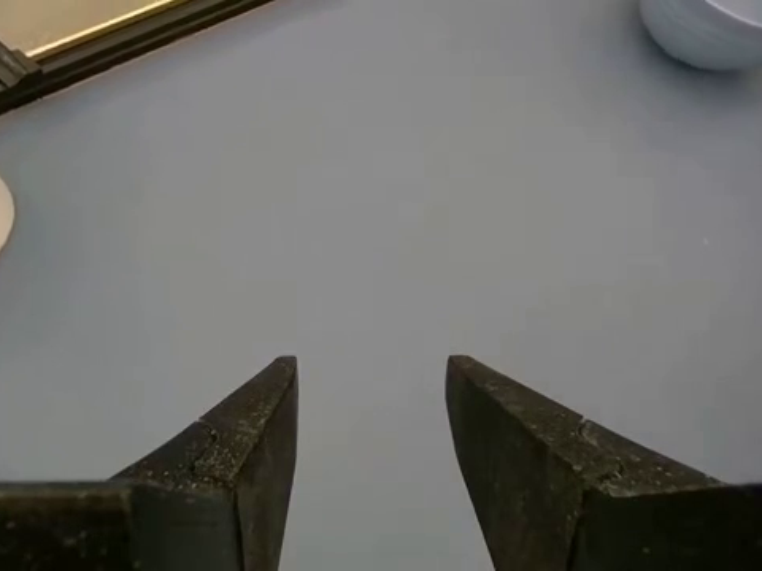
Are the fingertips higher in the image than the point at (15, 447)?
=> Yes.
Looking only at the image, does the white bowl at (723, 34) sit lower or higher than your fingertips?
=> Higher.
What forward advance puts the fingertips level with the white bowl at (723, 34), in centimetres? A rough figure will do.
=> 33 cm.
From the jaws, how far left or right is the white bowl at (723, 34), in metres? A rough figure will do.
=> Right 0.28 m.
